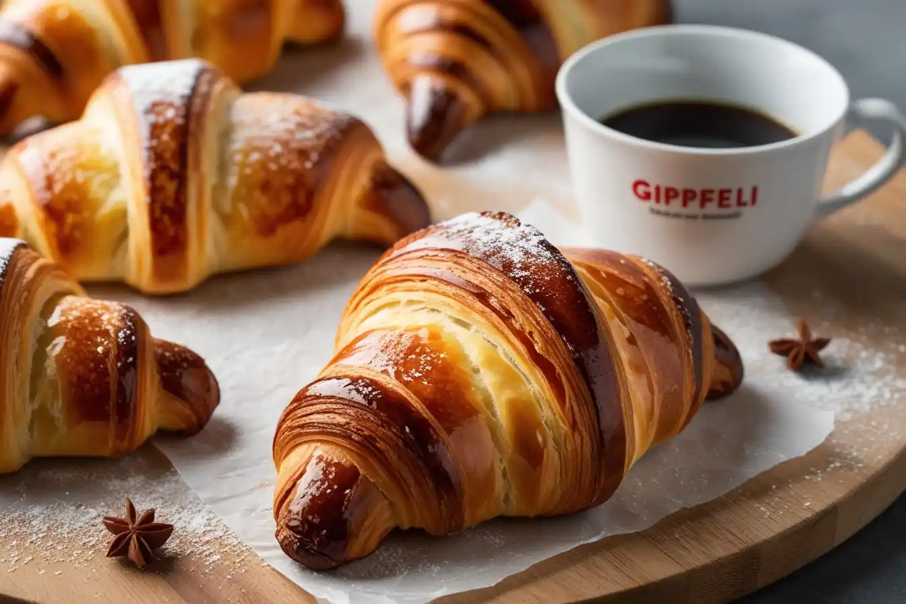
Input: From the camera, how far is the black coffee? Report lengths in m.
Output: 0.647 m.
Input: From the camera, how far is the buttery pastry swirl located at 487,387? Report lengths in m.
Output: 0.515 m.
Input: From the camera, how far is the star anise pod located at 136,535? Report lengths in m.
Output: 0.513 m.
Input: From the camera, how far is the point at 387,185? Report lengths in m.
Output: 0.650 m.
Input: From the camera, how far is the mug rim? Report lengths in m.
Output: 0.664 m.
